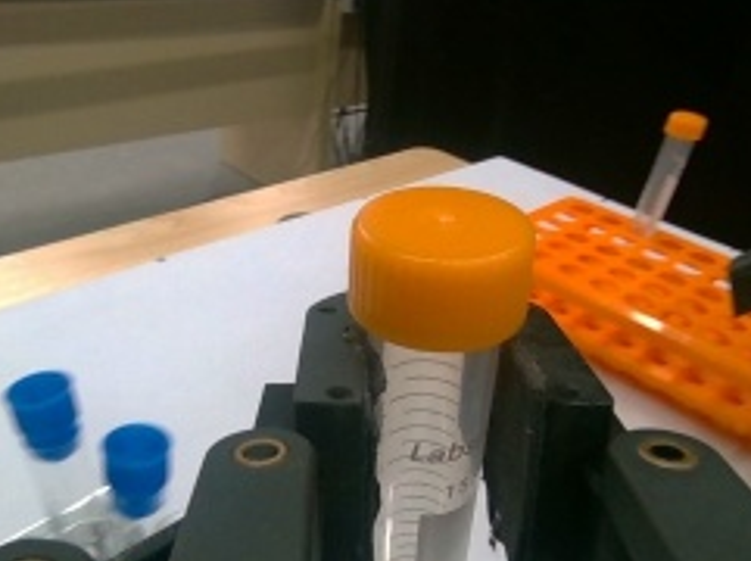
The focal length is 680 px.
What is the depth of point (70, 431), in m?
0.172
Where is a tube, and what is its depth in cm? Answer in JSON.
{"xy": [425, 493], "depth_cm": 9.5}
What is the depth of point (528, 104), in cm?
137.0
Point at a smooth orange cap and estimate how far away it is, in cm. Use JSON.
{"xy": [440, 266], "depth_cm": 7.9}
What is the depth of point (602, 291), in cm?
39.4
